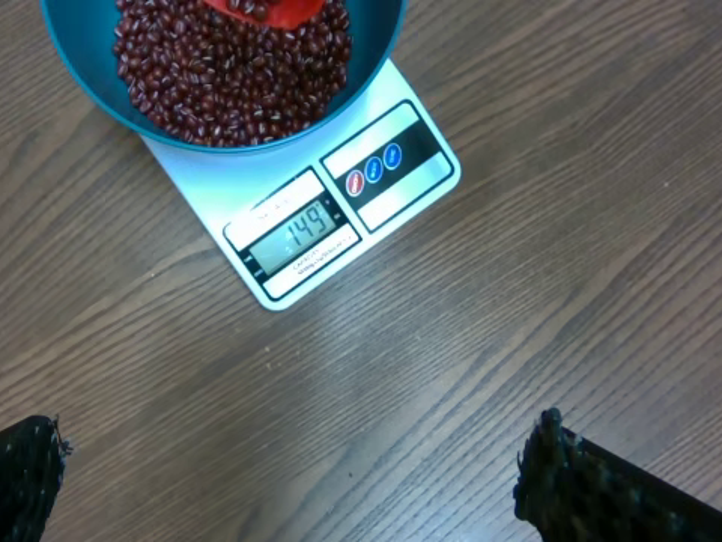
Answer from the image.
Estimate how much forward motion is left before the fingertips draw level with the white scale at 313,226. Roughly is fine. 0.21 m.
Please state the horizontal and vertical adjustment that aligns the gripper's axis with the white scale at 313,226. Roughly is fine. Right by 0.01 m, down by 0.04 m.
